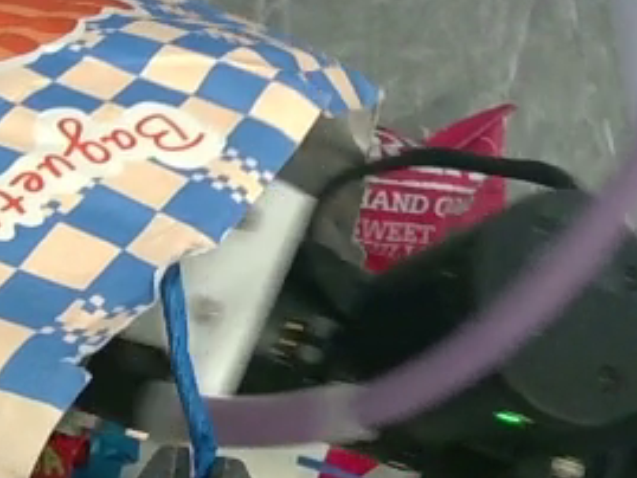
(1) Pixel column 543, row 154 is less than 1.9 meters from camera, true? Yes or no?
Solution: Yes.
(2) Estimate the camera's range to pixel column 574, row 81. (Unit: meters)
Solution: It's roughly 0.819 meters from the lens.
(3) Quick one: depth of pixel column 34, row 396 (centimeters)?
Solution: It's 14.8 centimeters away.
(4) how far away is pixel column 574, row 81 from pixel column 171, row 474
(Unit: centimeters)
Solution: It's about 75.2 centimeters.
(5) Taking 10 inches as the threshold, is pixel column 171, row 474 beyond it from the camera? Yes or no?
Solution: No.
